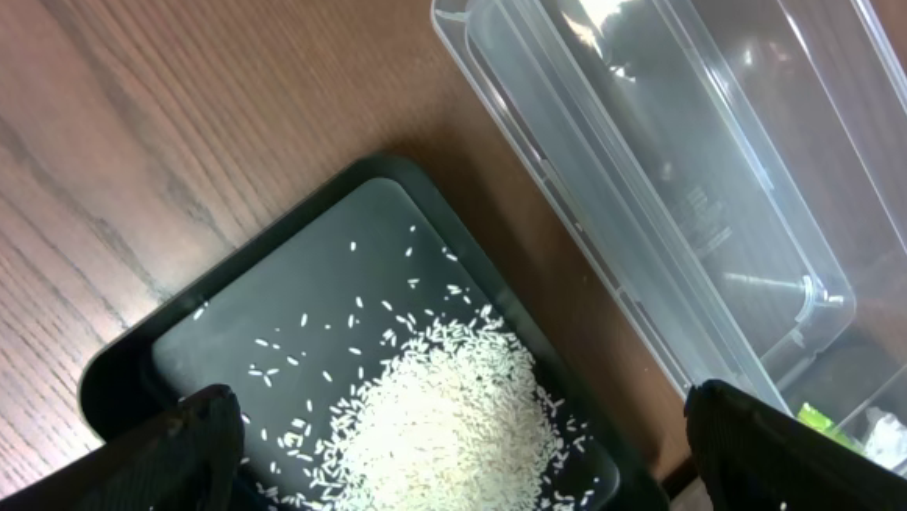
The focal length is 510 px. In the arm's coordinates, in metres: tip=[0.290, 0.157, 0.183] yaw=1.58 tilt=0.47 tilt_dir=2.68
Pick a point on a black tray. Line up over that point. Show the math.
Black tray: at (298, 274)
Going straight down, the gripper lands at: (380, 277)
Offset right in the picture ≈ -0.044 m
Offset up in the picture ≈ 0.002 m
Picture right, in the arm's axes = (cos(yaw), sin(yaw)) = (cos(1.58), sin(1.58)) = (-0.009, 1.000)
Picture up, in the arm's axes = (-sin(yaw), cos(yaw)) = (-1.000, -0.009)
Move = offset right · picture right + offset up · picture up = -0.044 · (-0.009, 1.000) + 0.002 · (-1.000, -0.009) = (-0.002, -0.044) m
Target = tip + move = (0.290, 0.157) + (-0.002, -0.044) = (0.288, 0.113) m
Distance to move = √((-0.002)² + (-0.044)²) = 0.044 m
Lined up before moving (within 0.02 m)? 0.044 ≥ 0.02, so no
